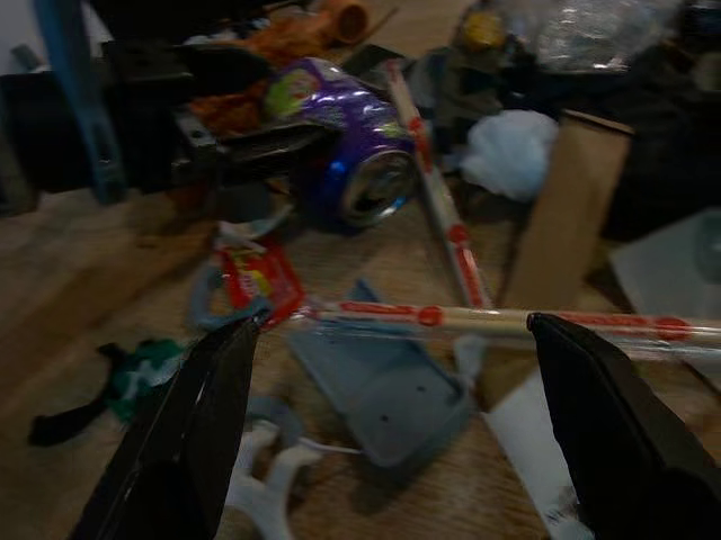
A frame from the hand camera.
Operator: please estimate depth for the grey plastic bracket seen at (383, 389)
a: 11 inches
b: 7 inches
Robot: b
Operator: how far away is point (472, 366) from the camera in this shot
a: 7 inches
b: 4 inches
Robot: a
Operator: How far apart, point to point, are the grey plastic bracket seen at (383, 389) and the red snack wrapper seen at (257, 280)?
a: 4 inches
b: 6 inches
Robot: a
Operator: Tell me whether the red snack wrapper seen at (257, 280) is closer to the camera than point (158, 267).
a: Yes
b: No
Robot: a
Operator: Please determine how far apart point (145, 422) and point (295, 90) are.
a: 8 inches
b: 13 inches
c: 5 inches
d: 3 inches
Robot: a
